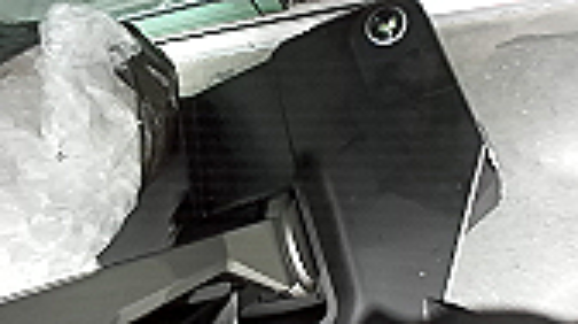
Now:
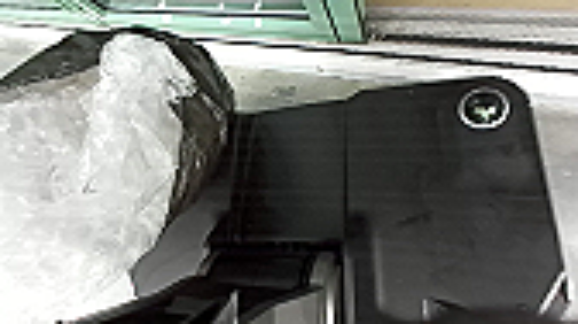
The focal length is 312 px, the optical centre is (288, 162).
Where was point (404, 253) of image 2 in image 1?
[351, 173]
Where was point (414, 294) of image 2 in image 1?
[368, 205]
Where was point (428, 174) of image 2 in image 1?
[354, 98]
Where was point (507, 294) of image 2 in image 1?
[444, 179]
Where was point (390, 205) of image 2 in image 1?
[329, 135]
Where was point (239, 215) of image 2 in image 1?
[199, 191]
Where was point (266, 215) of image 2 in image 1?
[224, 182]
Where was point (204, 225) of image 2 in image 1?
[168, 209]
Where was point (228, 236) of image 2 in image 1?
[194, 212]
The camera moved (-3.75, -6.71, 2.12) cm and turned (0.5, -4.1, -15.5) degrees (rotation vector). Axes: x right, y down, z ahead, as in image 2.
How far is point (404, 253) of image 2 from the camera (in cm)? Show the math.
In image 1: (351, 173)
Lens distortion: small
Corrected for the turn = (351, 173) rotated by (-0.5, 4.1, 15.5) degrees = (369, 196)
Disparity in y = 196 - 253 = -57 px
Pixels from centre = 196 - 162 = 34 px
Depth = (focal length * move down - pixels from centre * move ahead) / disparity = (312 * (-6.71) - 34 * 2.12) / (-57) = (-2093.52 - 72.08) / (-57) = -2165.6 / (-57) = 38.0 cm
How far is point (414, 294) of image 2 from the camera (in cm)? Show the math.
In image 1: (368, 205)
Lens distortion: small
Corrected for the turn = (368, 205) rotated by (-0.5, 4.1, 15.5) degrees = (377, 232)
Disparity in y = 232 - 294 = -62 px
Pixels from centre = 232 - 162 = 70 px
Depth = (focal length * move down - pixels from centre * move ahead) / disparity = (312 * (-6.71) - 70 * 2.12) / (-62) = (-2093.52 - 148.4) / (-62) = -2241.92 / (-62) = 36.2 cm
